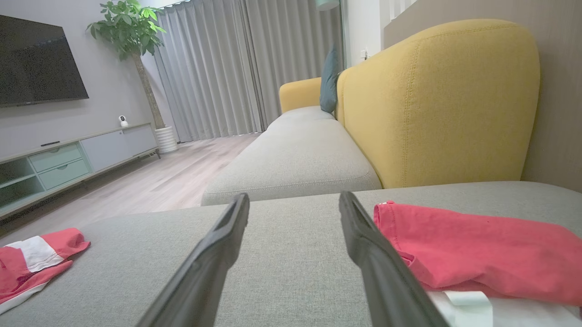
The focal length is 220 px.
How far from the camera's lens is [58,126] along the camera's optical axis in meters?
2.119

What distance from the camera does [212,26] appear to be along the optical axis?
10.929 feet

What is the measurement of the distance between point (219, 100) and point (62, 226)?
9.326 ft

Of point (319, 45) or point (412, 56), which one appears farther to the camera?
point (319, 45)

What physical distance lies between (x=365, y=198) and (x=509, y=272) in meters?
0.249

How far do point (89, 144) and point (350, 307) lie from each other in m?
2.753

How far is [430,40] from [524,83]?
0.213 metres

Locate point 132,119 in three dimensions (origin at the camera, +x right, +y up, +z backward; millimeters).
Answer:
(-2169, 847, -3027)

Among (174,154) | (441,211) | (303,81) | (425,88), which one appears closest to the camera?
(441,211)

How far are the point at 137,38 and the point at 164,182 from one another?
7.032ft

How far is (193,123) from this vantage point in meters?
3.927

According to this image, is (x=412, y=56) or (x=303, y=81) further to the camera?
(x=303, y=81)

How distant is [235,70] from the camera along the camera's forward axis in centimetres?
353.7

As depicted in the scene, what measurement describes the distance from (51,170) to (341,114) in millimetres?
2370

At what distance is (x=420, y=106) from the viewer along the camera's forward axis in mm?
488

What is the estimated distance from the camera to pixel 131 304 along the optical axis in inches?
10.30

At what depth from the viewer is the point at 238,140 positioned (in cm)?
335.2

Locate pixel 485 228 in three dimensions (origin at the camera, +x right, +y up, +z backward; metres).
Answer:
(0.211, -0.051, -0.237)

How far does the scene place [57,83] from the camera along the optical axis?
205.6cm

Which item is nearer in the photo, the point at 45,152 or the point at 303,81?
the point at 45,152

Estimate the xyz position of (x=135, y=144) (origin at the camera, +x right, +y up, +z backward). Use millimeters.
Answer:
(-1838, 442, -2625)

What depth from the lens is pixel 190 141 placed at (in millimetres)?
4049

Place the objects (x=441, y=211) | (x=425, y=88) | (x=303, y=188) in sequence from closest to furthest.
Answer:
(x=441, y=211), (x=425, y=88), (x=303, y=188)
